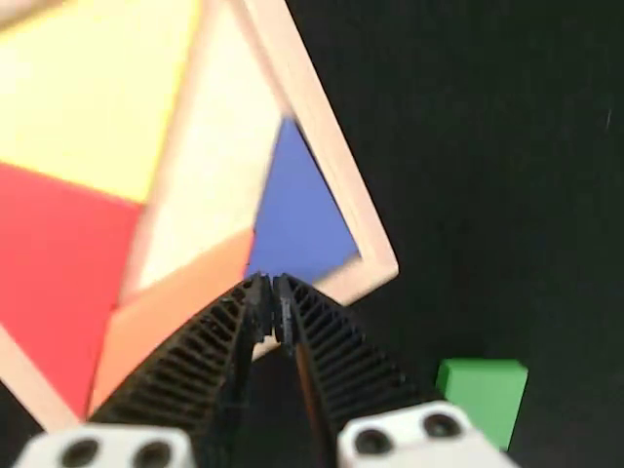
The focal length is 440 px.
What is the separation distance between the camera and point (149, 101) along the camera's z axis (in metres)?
0.127

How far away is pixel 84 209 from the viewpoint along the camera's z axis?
128 mm

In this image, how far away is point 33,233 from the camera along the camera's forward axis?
126 millimetres

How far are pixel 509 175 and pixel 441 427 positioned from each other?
0.380 ft

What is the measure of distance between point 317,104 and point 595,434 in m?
0.204

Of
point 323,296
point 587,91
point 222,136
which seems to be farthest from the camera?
point 587,91

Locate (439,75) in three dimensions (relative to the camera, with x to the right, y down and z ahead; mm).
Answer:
(45, -51, 150)

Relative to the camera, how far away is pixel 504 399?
17.7 centimetres

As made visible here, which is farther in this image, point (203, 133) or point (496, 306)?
point (496, 306)

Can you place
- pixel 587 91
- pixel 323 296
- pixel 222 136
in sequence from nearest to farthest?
pixel 323 296 < pixel 222 136 < pixel 587 91

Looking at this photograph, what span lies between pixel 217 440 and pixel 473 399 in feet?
0.404

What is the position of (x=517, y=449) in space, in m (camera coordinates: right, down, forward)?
(0.095, 0.100, 0.199)

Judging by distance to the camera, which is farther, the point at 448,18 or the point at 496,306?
the point at 496,306

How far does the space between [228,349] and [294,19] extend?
98 mm

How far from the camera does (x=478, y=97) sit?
0.156 m

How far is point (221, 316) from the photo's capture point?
0.111 m

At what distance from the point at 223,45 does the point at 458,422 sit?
11.4 cm

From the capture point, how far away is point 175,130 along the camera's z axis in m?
0.132

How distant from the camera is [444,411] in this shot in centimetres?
7.9

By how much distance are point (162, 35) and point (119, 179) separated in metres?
0.042

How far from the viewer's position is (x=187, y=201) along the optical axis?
0.455 feet

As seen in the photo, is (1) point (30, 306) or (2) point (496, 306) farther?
(2) point (496, 306)

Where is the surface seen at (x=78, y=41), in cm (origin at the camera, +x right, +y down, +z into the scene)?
(-6.1, -5.0, 11.9)
